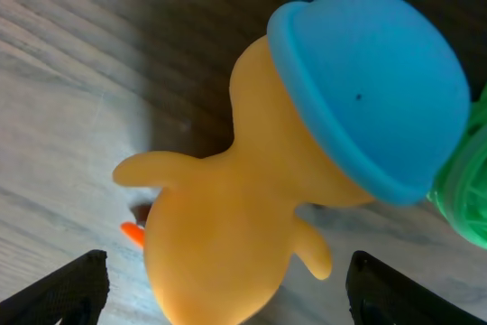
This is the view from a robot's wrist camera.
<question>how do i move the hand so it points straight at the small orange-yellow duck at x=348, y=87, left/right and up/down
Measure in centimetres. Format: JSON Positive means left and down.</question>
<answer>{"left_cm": -2.4, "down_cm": -6.1}</answer>
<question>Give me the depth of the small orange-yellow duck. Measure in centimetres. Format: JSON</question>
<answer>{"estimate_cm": 5.2}</answer>
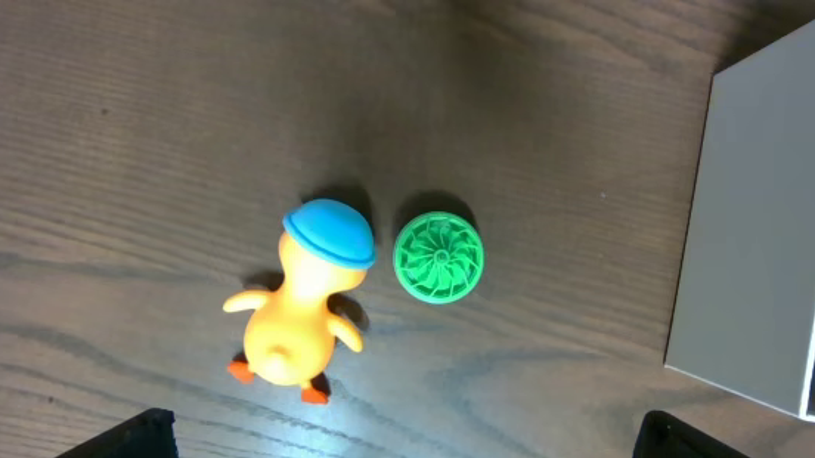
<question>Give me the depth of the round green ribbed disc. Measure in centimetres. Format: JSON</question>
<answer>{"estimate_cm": 26.9}</answer>
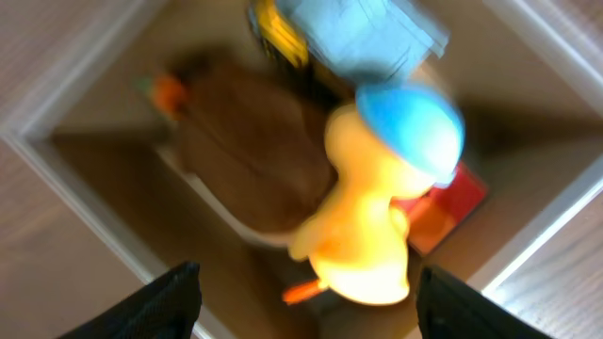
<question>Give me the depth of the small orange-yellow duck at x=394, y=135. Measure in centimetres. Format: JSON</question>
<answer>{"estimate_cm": 11.8}</answer>
